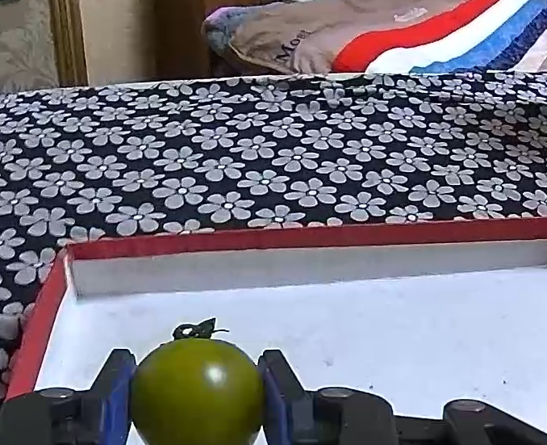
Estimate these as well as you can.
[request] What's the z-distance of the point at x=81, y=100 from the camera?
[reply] ~58.8 cm.
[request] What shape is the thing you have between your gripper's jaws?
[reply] Round, like a ball
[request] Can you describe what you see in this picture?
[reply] A black gripper holds a green tomato over a white tray with a red rim, with black fabric covered in grey flowers behind it and a striped blanket or cloth further back.
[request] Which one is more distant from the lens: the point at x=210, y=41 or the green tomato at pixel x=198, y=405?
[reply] The point at x=210, y=41.
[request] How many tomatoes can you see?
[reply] Just one
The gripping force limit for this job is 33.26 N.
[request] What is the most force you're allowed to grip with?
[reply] 33.26 N
